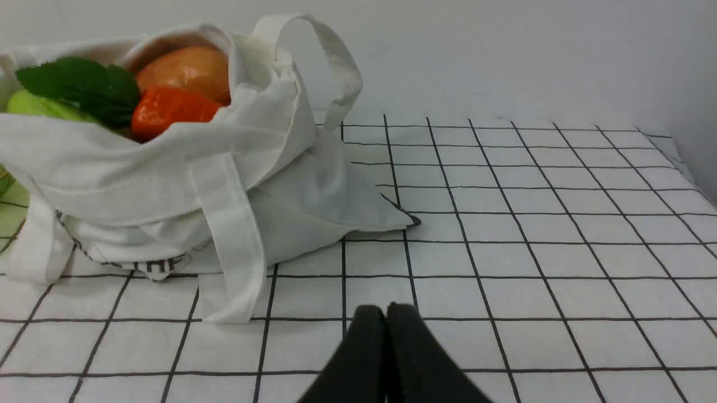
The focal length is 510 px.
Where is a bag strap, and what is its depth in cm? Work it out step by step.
Pixel: (230, 295)
Endpoints: (222, 153), (236, 321)
Apparent size = sqrt((236 - 222)^2 + (321 - 153)^2) = 169 px
Actual size: about 10.6 cm
Depth = focal length * actual size / apparent size = 510 * 10.6 / 169 = 32.0 cm
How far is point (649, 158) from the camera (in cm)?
55.2
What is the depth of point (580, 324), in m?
0.351
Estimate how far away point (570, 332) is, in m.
0.345
